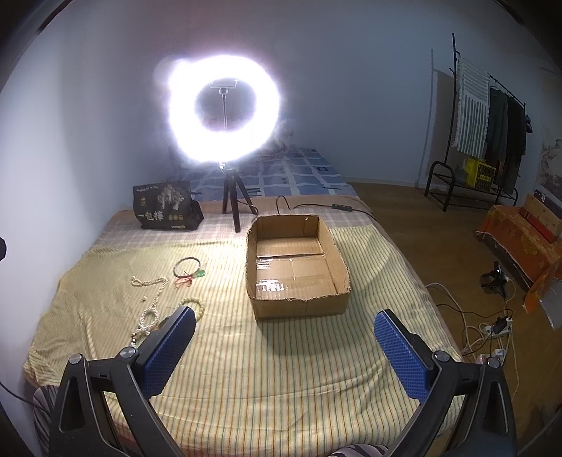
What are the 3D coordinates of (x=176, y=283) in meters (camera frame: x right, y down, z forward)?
(-0.230, 0.084, 0.425)

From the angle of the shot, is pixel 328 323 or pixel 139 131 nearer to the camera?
pixel 328 323

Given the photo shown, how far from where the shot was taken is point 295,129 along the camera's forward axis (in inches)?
63.01

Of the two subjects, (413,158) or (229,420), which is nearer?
(229,420)

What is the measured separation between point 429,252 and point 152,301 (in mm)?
1318

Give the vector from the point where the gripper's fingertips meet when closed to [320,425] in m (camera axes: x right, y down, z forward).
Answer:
(0.050, 0.206, 0.082)

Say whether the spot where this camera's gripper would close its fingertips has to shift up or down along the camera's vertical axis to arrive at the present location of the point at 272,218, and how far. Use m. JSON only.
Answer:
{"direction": "up", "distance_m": 0.101}

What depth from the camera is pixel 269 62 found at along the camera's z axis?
1.253 metres

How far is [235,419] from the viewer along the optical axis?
0.218 meters

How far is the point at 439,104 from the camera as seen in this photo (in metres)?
1.375

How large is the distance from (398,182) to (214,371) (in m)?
2.237

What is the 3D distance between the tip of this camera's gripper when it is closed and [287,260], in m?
0.351

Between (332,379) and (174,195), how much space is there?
59.6 cm

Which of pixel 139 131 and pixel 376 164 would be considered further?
pixel 376 164

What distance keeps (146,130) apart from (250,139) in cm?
79.2

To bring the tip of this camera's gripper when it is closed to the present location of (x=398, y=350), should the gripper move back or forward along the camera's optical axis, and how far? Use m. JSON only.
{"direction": "back", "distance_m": 0.052}

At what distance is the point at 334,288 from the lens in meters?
0.411

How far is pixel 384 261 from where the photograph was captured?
0.473m

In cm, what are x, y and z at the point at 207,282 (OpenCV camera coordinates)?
(-16.0, 8.0, 43.6)

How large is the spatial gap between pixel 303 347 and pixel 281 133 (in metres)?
1.194

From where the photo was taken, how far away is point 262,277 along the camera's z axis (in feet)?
1.432

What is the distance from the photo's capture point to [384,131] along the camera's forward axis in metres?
1.615

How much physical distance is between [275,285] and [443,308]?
0.798 metres

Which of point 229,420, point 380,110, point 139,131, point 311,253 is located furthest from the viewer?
point 380,110

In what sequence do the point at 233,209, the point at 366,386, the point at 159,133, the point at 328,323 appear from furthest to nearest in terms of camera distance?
the point at 159,133
the point at 233,209
the point at 328,323
the point at 366,386

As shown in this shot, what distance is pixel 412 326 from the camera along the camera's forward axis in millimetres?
330

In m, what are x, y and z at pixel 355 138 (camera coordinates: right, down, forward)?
(0.643, -0.935, 1.666)
